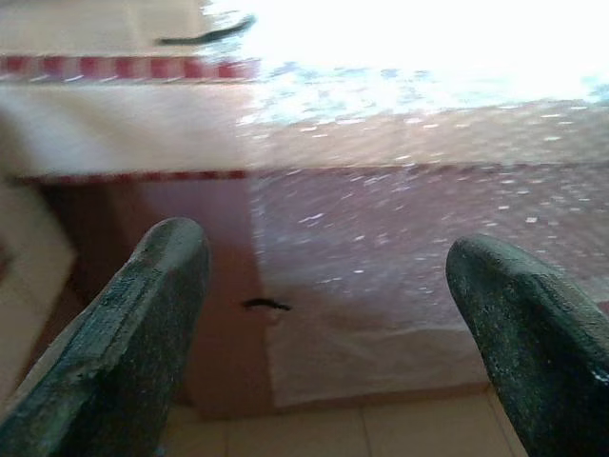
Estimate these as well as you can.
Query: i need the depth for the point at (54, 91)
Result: 23.1 cm.
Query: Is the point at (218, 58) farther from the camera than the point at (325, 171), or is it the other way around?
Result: The point at (325, 171).
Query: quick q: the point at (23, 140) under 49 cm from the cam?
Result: Yep.
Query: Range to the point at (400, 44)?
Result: 23.4 cm.
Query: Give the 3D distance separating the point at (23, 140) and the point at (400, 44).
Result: 25.2 cm.
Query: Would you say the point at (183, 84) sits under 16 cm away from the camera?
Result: Nope.
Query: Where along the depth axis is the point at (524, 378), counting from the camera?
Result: 6.9 cm.
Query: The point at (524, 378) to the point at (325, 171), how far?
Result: 22.6 cm.
